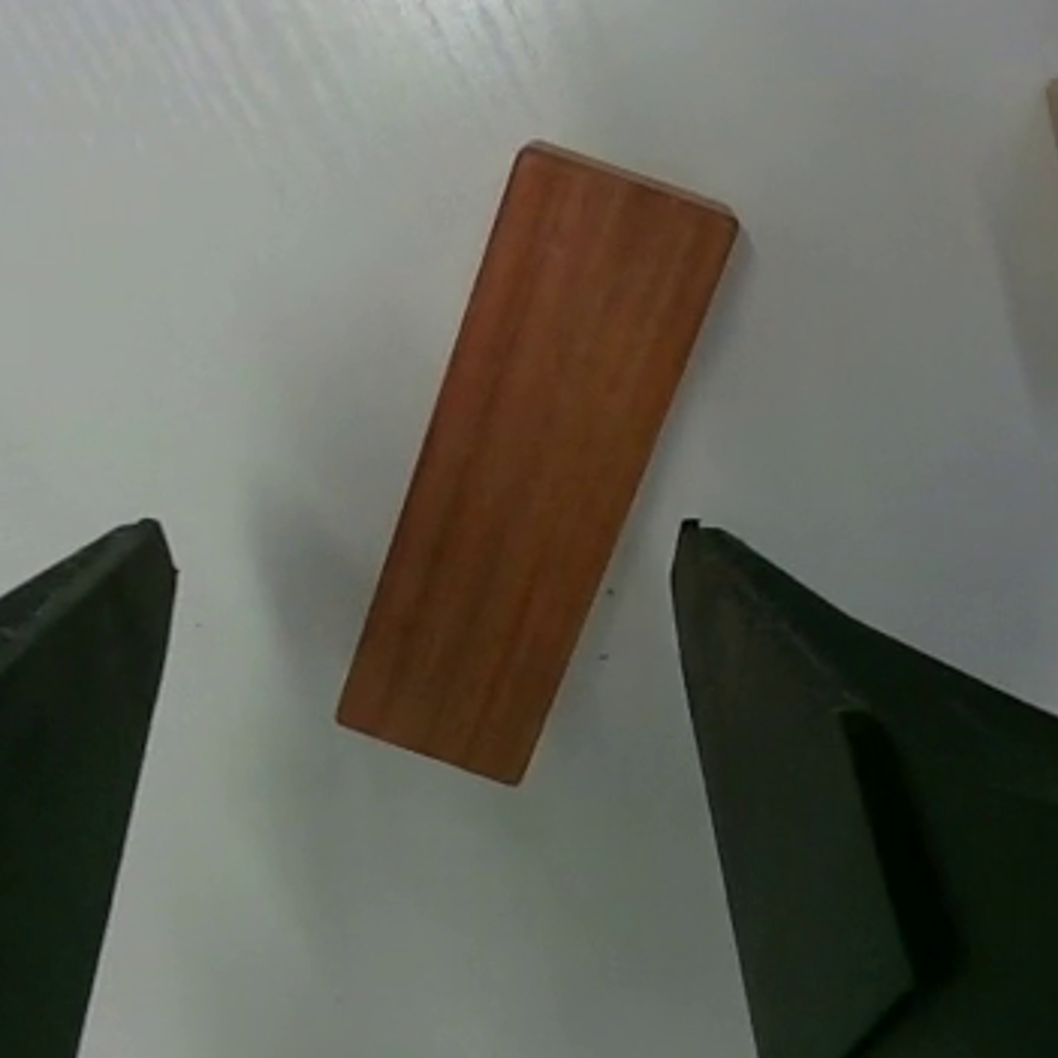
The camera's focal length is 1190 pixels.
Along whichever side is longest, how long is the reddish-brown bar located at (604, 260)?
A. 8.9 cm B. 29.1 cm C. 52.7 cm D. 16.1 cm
A. 8.9 cm

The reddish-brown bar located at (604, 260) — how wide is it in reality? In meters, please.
0.029 m

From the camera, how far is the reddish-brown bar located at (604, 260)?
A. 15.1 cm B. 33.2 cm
A. 15.1 cm

